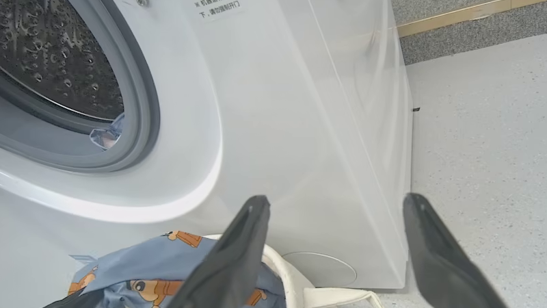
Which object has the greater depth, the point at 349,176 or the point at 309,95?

The point at 349,176

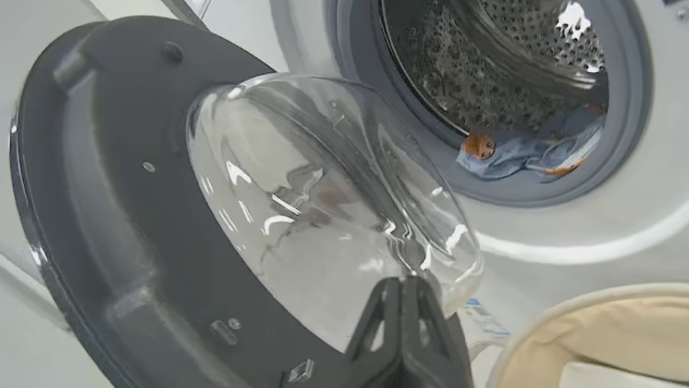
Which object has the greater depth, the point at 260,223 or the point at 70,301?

The point at 260,223

